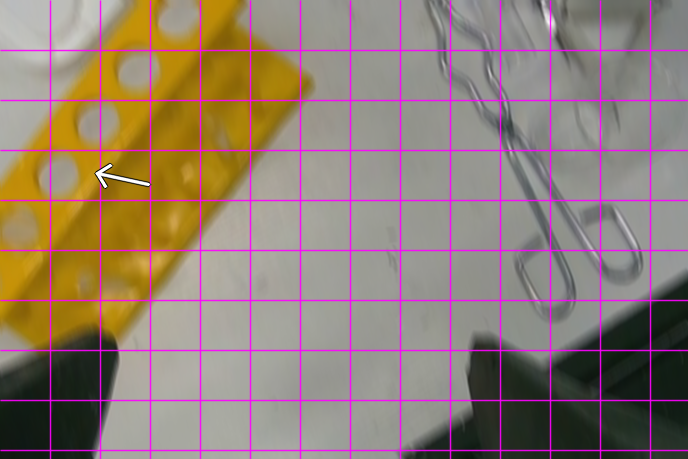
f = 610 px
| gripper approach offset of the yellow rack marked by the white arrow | 13.8 cm. |
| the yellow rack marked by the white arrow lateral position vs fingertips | Left by 9.7 cm. |
